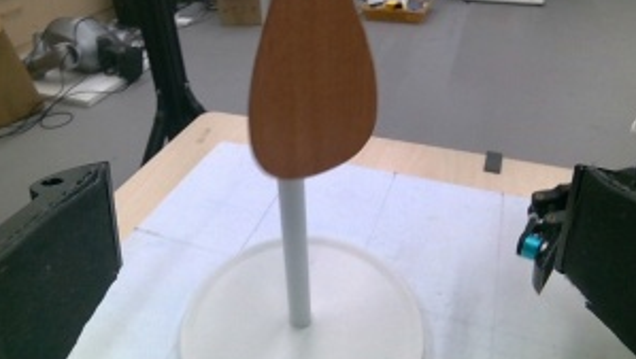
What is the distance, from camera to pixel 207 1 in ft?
10.777

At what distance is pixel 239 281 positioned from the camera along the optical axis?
0.442 m

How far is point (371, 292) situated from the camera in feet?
1.412

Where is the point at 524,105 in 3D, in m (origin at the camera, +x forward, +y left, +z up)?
(1.955, -0.856, 0.312)

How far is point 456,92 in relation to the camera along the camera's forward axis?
2.068m

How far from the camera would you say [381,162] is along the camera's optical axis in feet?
2.064

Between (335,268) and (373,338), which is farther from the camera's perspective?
(335,268)

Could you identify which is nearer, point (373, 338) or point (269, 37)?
point (269, 37)

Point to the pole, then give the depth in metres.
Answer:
(296, 258), 0.352 metres

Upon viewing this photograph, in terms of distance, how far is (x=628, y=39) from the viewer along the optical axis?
248.1cm

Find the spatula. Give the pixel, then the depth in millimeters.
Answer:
(313, 62), 222 millimeters

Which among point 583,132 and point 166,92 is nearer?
point 166,92

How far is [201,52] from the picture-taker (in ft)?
8.438

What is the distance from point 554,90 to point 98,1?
9.021 feet

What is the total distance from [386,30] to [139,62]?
1.417 metres

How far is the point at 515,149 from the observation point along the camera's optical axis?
1.697 metres

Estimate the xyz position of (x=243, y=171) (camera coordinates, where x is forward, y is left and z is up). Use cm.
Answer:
(60.4, 9.9, 1.2)

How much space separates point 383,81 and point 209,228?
178.2 cm

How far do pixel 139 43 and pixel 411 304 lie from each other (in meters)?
2.312
